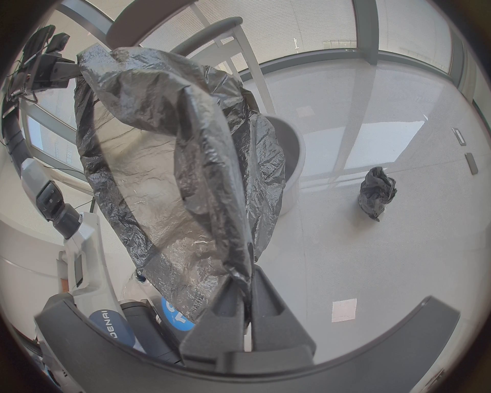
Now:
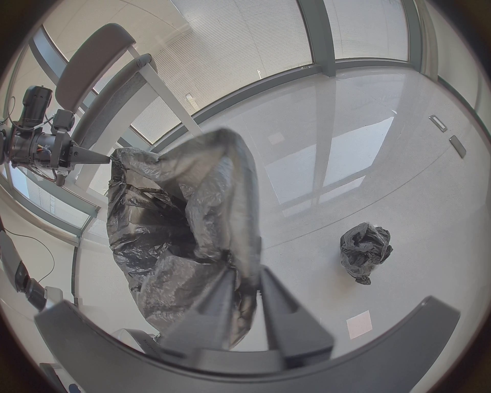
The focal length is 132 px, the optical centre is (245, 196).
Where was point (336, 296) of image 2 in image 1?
[350, 234]
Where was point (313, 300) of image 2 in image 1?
[333, 233]
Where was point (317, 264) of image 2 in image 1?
[339, 206]
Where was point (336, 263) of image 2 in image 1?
[353, 208]
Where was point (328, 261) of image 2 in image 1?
[348, 205]
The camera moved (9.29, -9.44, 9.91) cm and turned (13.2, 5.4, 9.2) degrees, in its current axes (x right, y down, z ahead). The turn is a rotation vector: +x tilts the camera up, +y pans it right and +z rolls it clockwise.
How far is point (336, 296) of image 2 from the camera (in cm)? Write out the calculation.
In image 1: (350, 234)
Lens distortion: too large to triangulate
Estimated depth ≈ 21.8 cm
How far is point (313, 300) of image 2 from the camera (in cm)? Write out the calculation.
In image 1: (333, 233)
Lens distortion: too large to triangulate
Estimated depth ≈ 23.6 cm
